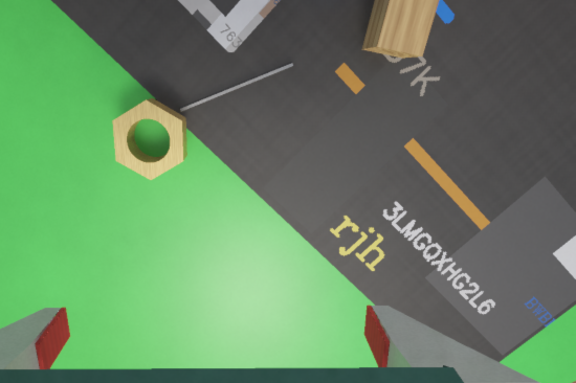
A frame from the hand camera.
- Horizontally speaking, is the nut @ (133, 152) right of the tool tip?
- nope
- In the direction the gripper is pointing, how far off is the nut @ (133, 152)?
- Roughly 13.4 centimeters ahead of the tips.
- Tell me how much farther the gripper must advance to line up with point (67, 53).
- Something like 15.1 centimeters.
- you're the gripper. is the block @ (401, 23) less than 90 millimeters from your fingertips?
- nope
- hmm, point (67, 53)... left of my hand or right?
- left
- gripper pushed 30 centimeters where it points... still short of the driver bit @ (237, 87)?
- nope
